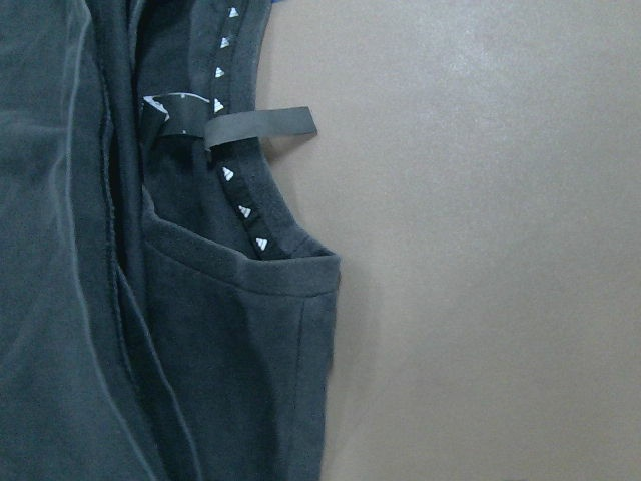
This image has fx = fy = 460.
<question>How far away from the viewer does point [418, 115] sit? A rough figure will do.</question>
<answer>About 220mm</answer>
<question>From this vantage point, how far off is point [481, 286]? A rough figure will do.</question>
<answer>About 194mm</answer>
<question>Give me the range from the camera to point [110, 330]. A rough figure will do.</question>
<answer>About 182mm</answer>
<question>What is the depth value of point [293, 327]? A rough figure will do.</question>
<answer>About 190mm</answer>
